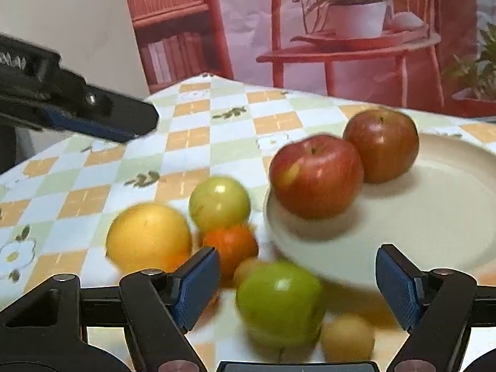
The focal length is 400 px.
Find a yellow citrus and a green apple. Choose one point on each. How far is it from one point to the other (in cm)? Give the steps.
Yellow citrus: at (148, 237), depth ~ 23.8 cm
Green apple: at (281, 301), depth ~ 19.2 cm
Difference across the image ~ 8.9 cm
Depth difference = 23.8 - 19.2 = 4.6 cm
Distance = sqrt(difference across the image**2 + depth difference**2) = sqrt(8.9**2 + 4.6**2) = 10.0 cm
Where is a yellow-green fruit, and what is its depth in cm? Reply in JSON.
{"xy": [219, 199], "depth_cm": 28.0}
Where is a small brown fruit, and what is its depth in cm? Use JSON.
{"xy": [347, 336], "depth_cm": 18.6}
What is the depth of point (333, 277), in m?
0.218
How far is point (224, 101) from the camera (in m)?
0.575
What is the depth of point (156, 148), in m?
0.459
